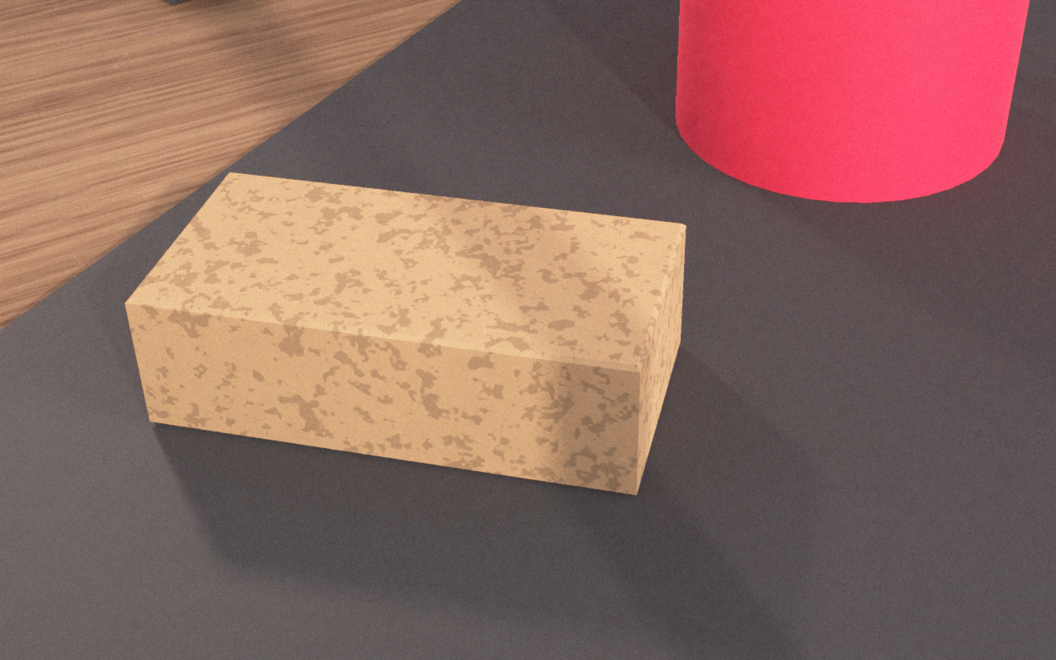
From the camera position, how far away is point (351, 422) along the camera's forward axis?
0.898 ft

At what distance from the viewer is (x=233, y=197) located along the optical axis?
297mm

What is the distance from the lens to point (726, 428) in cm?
28.3

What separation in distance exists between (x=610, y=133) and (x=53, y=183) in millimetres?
135

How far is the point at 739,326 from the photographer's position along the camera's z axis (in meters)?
0.308

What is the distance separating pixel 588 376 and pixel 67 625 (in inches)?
3.66

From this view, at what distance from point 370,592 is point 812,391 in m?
0.094

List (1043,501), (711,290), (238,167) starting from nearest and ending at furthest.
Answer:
(1043,501) → (711,290) → (238,167)

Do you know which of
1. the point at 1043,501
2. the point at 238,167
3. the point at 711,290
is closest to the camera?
the point at 1043,501

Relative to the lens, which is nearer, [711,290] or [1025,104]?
[711,290]

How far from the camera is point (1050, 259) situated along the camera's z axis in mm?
326

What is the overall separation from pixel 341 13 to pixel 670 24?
0.097 m

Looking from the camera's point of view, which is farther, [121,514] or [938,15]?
[938,15]

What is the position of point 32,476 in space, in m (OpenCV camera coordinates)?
(-0.089, 0.026, 0.276)

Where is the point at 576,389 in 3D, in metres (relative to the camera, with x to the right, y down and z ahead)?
(0.008, 0.010, 0.257)

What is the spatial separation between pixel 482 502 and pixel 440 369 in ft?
0.082

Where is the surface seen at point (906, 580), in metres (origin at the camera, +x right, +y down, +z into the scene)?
(0.062, 0.041, 0.250)

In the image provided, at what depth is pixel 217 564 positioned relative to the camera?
257 millimetres

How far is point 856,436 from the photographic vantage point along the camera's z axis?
0.280m

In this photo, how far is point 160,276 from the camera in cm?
27.6

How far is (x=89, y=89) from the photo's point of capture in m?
0.410

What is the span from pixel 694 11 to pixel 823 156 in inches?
1.75
